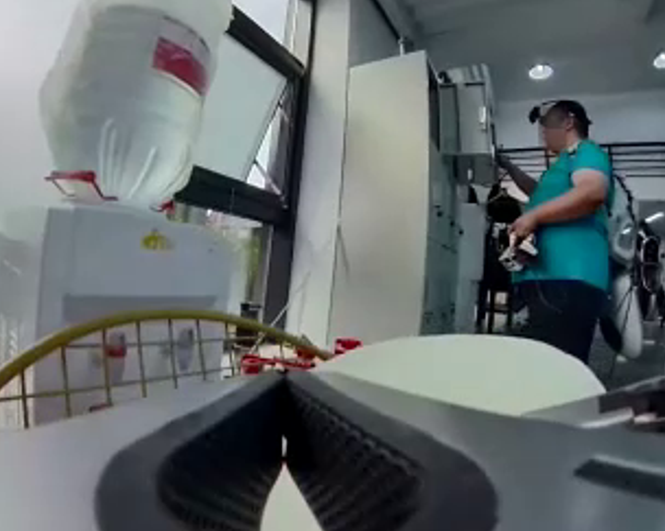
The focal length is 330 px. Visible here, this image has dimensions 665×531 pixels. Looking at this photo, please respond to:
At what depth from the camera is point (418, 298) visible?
1.273 meters

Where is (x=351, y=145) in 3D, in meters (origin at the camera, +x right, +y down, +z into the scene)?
(0.094, -0.536, 1.426)

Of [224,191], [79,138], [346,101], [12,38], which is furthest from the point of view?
[346,101]

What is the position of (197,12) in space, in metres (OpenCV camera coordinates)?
(-0.200, -0.394, 0.390)

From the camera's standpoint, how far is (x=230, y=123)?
49.14 inches

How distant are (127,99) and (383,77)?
4.253 ft

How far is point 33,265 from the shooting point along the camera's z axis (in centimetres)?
25.7

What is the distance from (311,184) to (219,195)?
503 mm

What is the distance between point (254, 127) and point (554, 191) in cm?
129.8

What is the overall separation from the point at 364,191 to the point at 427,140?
1.097 ft

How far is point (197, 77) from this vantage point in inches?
16.91

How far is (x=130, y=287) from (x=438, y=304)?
136.1cm

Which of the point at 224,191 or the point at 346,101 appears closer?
the point at 224,191

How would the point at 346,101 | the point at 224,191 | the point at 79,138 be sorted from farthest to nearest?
the point at 346,101, the point at 224,191, the point at 79,138

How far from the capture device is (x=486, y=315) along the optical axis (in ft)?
9.196

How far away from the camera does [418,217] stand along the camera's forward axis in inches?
50.34

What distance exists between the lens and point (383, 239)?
1349 millimetres

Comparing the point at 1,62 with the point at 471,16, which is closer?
the point at 1,62

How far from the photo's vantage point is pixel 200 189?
1.082 metres

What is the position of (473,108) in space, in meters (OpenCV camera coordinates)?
(0.697, -0.721, 1.436)

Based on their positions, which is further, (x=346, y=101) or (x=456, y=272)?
(x=456, y=272)

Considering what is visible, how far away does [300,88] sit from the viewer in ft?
4.958

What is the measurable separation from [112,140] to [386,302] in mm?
1149
